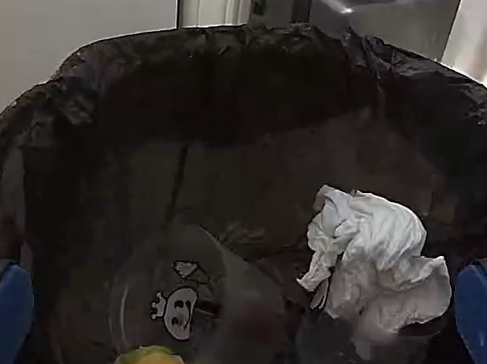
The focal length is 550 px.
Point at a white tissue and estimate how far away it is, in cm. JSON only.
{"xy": [363, 239], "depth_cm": 27.2}
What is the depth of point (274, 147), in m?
0.311
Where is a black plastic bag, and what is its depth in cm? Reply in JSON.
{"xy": [220, 131], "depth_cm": 29.5}
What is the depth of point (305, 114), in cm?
30.2
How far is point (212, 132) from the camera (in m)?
0.293
